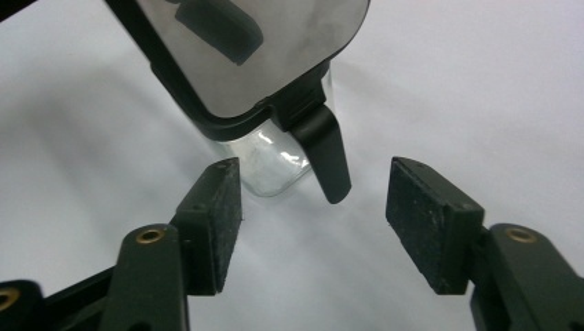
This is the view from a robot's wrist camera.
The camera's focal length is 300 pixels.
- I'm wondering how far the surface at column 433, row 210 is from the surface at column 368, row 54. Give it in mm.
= 179
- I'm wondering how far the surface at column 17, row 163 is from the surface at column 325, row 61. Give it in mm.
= 303
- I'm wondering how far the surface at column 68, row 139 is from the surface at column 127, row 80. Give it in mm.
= 75
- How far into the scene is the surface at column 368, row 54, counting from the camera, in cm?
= 22.6
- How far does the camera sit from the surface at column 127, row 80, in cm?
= 28.7
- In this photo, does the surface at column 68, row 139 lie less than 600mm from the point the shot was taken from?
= Yes.
